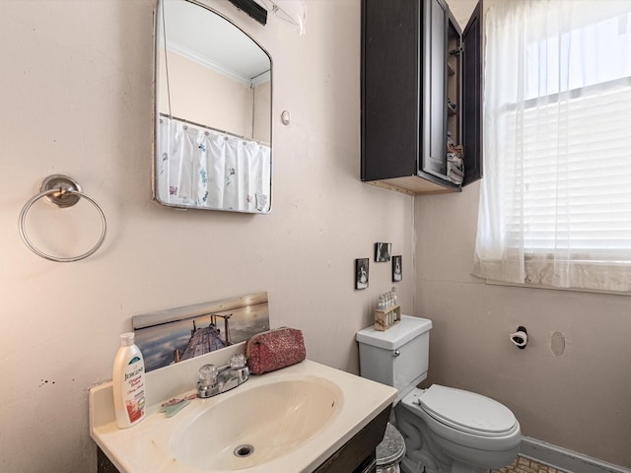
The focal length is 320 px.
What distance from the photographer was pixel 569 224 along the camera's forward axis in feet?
5.11

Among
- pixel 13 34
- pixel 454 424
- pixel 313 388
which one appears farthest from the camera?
pixel 454 424

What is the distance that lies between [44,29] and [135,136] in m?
0.26

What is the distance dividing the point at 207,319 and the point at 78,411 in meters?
0.36

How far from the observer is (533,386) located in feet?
5.67

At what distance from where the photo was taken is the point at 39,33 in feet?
2.26

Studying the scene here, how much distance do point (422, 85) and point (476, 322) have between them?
1.38 m

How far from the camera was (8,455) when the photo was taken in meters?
0.65

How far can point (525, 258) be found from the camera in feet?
5.56

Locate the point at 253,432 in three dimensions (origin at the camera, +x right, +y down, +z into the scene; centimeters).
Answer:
(-18, 57, 92)

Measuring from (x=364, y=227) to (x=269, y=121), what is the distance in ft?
2.47

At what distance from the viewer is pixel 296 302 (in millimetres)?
1279

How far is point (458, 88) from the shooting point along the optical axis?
1810 mm

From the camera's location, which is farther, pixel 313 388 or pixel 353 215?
pixel 353 215

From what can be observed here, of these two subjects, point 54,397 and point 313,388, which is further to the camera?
point 313,388

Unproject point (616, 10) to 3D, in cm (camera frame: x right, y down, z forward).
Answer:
(140, -105, 147)

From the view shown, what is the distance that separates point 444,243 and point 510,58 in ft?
3.55

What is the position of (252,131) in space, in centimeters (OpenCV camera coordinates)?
(-22, -36, 109)

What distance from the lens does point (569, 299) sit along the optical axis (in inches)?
64.3

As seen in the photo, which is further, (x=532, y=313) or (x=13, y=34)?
(x=532, y=313)

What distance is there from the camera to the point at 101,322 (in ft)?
2.51

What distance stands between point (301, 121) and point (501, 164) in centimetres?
118

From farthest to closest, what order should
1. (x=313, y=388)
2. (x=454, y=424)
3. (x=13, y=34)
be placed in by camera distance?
1. (x=454, y=424)
2. (x=313, y=388)
3. (x=13, y=34)
